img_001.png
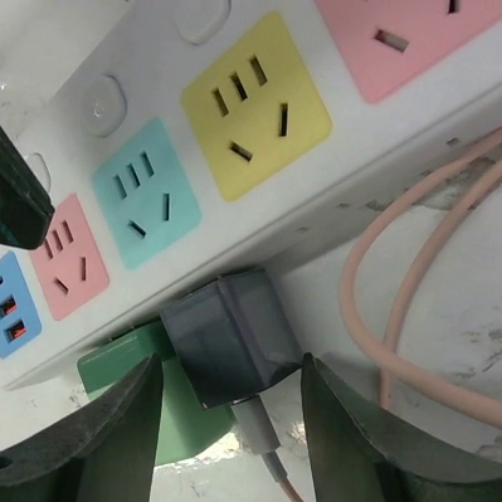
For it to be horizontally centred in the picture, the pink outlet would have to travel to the left.
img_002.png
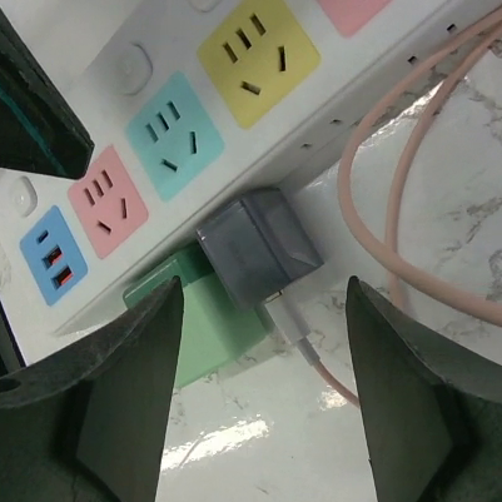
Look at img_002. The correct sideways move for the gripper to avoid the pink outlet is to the right.
